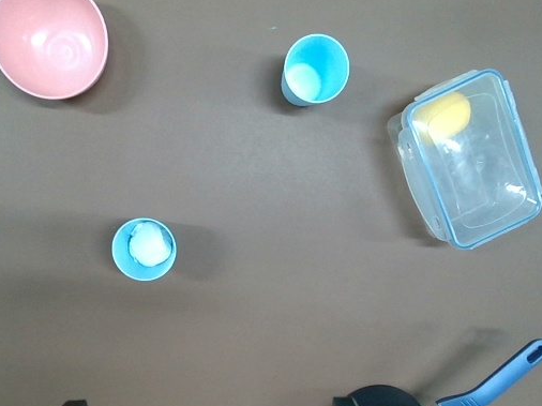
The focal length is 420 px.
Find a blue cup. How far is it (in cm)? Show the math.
Location: (316, 63)
Endpoints: (315, 34), (315, 103)
Apparent size = 103 - 34 = 69 px
Actual size: about 8.4 cm
Depth = focal length * actual size / apparent size = 420 * 8.4 / 69 = 51.1 cm
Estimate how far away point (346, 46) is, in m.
0.550
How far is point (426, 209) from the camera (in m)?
0.547
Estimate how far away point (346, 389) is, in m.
0.636
